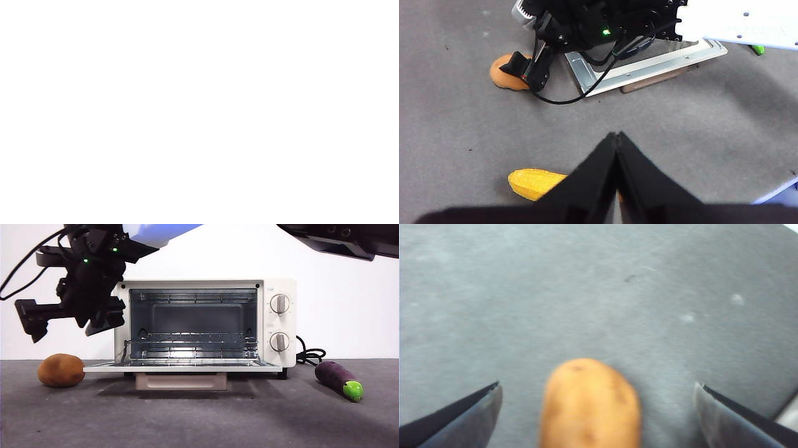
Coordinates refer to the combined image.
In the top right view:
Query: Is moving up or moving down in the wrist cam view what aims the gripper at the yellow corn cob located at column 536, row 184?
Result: down
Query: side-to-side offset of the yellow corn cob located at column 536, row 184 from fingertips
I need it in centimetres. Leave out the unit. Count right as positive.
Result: -10.6
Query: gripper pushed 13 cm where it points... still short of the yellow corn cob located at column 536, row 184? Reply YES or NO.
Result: YES.
